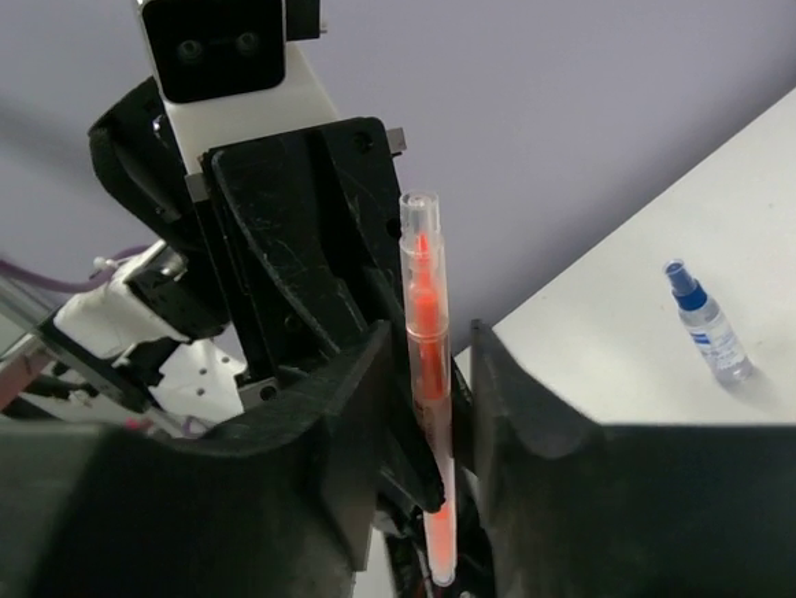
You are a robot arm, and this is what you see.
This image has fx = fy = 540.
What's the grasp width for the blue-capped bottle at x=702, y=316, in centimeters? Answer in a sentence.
To fit around the blue-capped bottle at x=702, y=316, the fingers should spread 3.0 centimeters.
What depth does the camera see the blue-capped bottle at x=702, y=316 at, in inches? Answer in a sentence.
In this image, the depth of the blue-capped bottle at x=702, y=316 is roughly 16.7 inches.
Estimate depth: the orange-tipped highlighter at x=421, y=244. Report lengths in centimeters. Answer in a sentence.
In camera coordinates, the orange-tipped highlighter at x=421, y=244 has a depth of 10.9 centimeters.
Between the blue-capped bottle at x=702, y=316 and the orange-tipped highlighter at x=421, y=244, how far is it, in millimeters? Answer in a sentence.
Taking depth into account, the orange-tipped highlighter at x=421, y=244 and the blue-capped bottle at x=702, y=316 are 378 millimeters apart.
